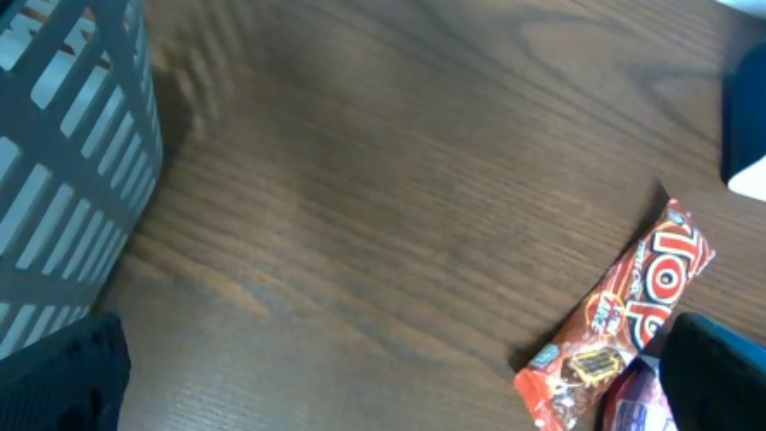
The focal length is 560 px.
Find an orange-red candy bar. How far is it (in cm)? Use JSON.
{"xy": [621, 314], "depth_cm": 34.7}
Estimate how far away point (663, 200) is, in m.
0.404
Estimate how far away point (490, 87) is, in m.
0.401
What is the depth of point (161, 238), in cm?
32.2
